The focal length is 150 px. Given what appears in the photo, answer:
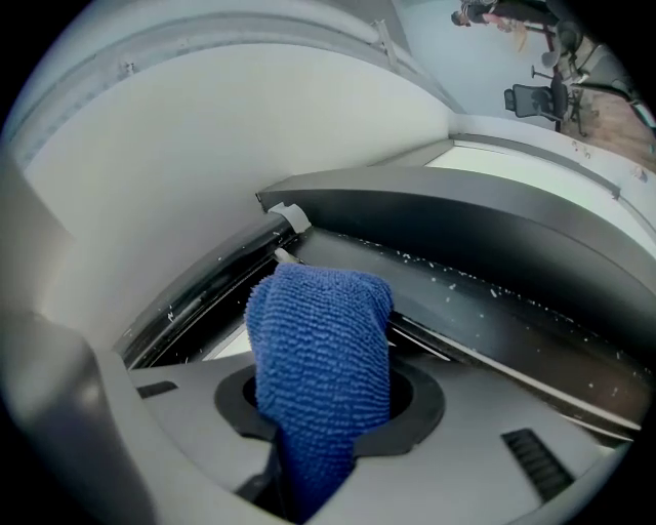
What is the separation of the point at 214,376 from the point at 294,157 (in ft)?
0.992

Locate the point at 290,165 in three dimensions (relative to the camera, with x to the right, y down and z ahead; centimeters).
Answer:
(-6.7, -16.8, 24.1)

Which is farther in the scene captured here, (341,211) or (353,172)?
(353,172)

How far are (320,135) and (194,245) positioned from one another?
29.3 cm

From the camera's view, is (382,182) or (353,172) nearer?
(382,182)

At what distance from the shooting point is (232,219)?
0.210 meters

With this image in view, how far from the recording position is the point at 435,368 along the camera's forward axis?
0.059m

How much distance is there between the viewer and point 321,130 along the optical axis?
0.819 ft

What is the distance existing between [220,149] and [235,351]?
0.266 m

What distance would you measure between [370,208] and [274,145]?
0.224m

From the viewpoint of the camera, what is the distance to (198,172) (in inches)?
5.99

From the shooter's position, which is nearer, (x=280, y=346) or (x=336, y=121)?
(x=280, y=346)

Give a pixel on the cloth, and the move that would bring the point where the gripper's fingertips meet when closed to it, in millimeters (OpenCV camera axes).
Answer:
(318, 329), offset (3, -29, -54)

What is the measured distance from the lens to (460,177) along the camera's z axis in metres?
0.074

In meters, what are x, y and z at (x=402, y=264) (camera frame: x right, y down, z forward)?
(0.041, 0.001, 0.082)

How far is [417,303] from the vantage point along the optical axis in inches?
2.49

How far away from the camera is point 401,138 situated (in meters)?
0.444

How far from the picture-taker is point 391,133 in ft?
1.302
